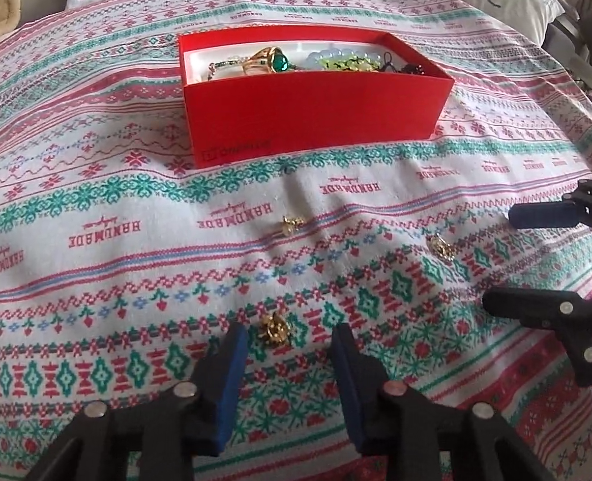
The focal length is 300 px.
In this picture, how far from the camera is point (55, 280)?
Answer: 4.3 inches from the camera.
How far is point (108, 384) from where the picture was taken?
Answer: It's roughly 3.8 inches from the lens.
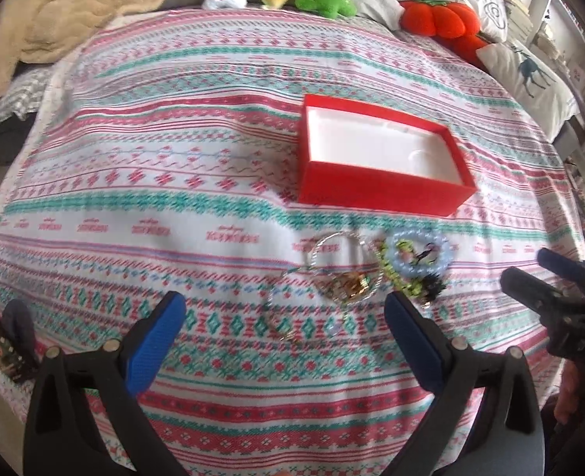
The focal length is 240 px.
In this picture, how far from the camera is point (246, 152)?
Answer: 8.3 inches from the camera.
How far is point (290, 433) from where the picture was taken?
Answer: It's roughly 5.2 inches from the lens.
